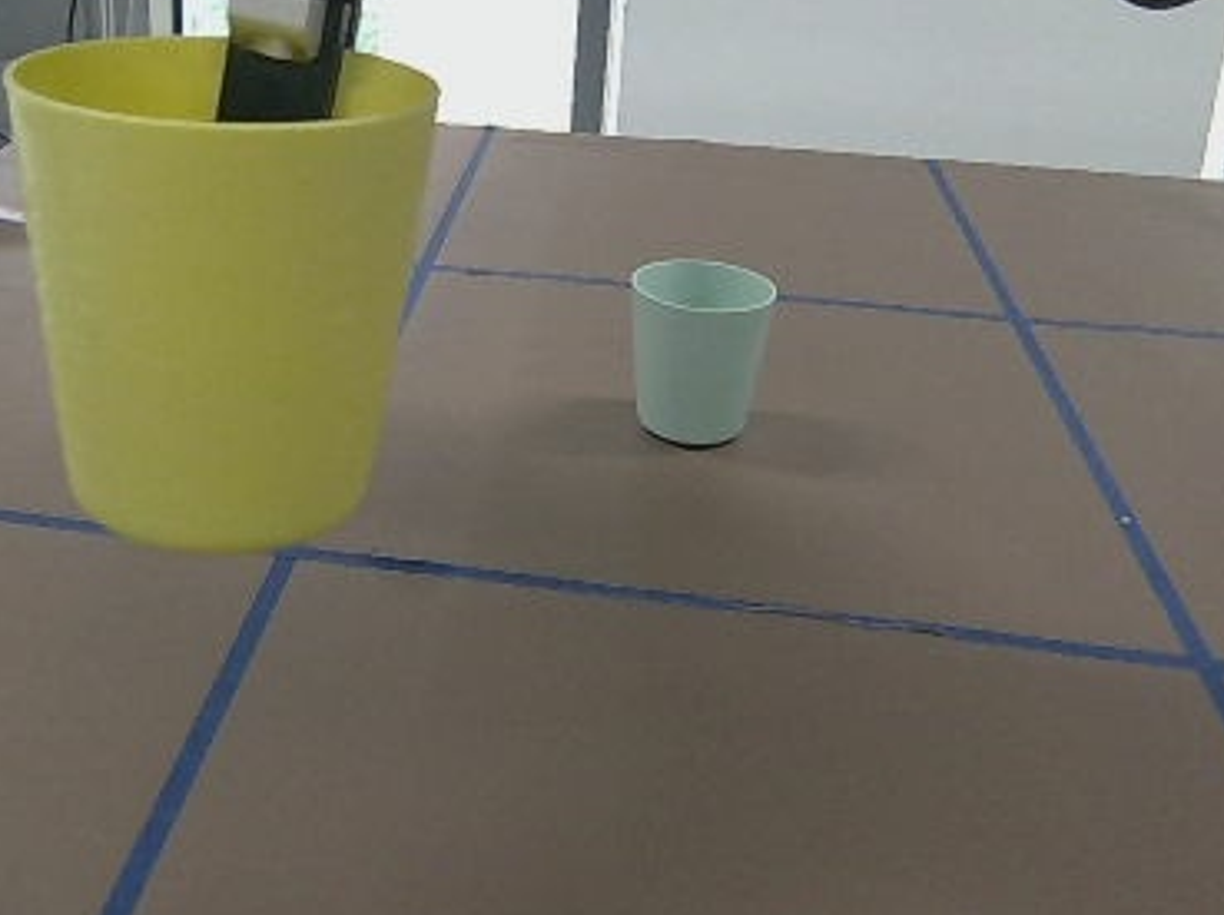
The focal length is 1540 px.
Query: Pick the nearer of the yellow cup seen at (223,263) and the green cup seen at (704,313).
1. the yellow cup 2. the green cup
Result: 1. the yellow cup
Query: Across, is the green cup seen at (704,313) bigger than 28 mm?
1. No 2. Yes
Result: 2. Yes
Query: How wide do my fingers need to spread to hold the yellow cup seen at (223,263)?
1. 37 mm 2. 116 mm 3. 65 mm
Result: 3. 65 mm
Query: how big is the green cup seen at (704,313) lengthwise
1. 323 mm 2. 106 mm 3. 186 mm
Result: 2. 106 mm
